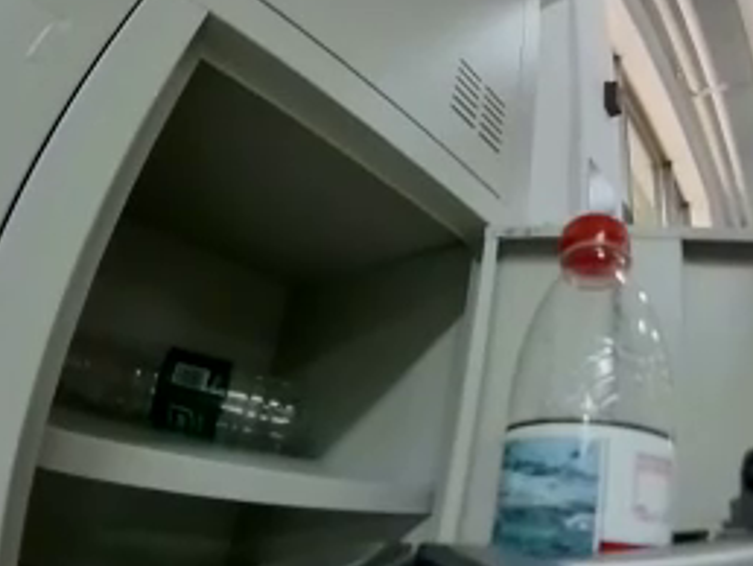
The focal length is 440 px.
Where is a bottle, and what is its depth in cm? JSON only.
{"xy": [585, 479], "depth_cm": 12.8}
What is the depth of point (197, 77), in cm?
23.4
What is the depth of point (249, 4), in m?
0.199
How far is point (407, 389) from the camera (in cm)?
42.3
